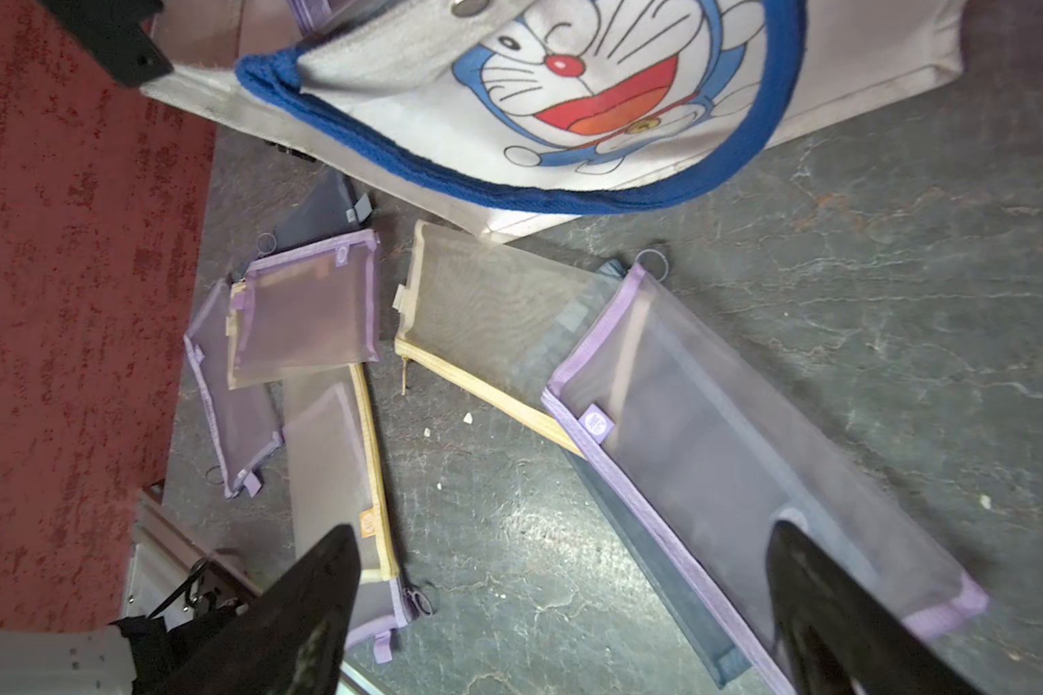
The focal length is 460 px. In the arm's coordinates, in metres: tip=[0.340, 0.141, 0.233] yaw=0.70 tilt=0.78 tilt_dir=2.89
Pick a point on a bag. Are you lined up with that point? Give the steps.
Bag: at (718, 463)
Spot straight below the gripper: (734, 434)
Gap right in the picture ≈ -0.011 m
Gap up in the picture ≈ -0.018 m
Picture right, in the arm's axes = (cos(yaw), sin(yaw)) = (cos(0.70), sin(0.70)) = (0.765, 0.644)
Picture up, in the arm's axes = (-sin(yaw), cos(yaw)) = (-0.644, 0.765)
Move = gap right * picture right + gap up * picture up = -0.011 * (0.765, 0.644) + (-0.018) * (-0.644, 0.765) = (0.003, -0.021) m
New position = tip + move = (0.340, 0.141) + (0.003, -0.021) = (0.343, 0.120) m
Distance to move = sqrt(0.003^2 + (-0.021)^2) = 0.021 m
Lined up (within 0.02 m)? 0.021 >= 0.02, so no
